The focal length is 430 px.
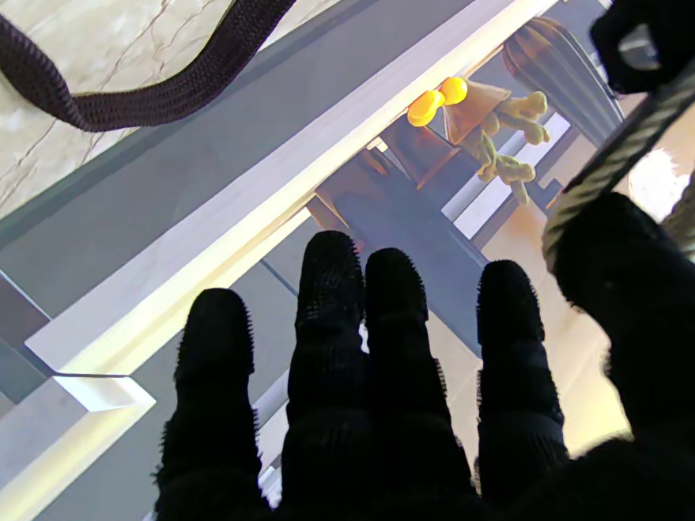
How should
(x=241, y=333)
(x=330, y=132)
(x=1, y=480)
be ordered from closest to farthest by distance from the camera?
1. (x=241, y=333)
2. (x=1, y=480)
3. (x=330, y=132)

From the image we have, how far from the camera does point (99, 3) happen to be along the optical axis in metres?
0.230

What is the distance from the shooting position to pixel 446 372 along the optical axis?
0.423 meters

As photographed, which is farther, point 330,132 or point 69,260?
point 330,132

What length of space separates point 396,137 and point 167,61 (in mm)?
226

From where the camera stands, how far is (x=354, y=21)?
0.476 m

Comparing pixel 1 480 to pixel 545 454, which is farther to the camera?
pixel 1 480

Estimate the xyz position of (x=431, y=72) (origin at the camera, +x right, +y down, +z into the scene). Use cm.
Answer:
(9.8, -21.7, 48.7)

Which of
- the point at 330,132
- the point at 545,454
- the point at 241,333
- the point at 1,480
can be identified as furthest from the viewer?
the point at 330,132

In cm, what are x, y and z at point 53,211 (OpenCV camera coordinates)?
(-23.4, -4.0, 38.1)

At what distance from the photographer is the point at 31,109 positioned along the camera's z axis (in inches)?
10.72

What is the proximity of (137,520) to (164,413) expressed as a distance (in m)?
0.078

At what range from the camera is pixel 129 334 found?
1.228ft

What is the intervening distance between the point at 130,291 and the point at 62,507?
162 millimetres

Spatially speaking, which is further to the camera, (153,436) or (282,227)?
(282,227)

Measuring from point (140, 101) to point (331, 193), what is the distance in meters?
0.175

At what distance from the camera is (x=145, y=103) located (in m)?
0.328

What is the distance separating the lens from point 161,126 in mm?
409

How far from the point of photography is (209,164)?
412mm

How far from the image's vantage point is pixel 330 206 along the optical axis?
0.429 meters

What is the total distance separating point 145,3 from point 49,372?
27.5cm

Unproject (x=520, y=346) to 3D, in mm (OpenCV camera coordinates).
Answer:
(46, 23, 110)

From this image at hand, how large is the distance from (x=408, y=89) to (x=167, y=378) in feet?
1.219
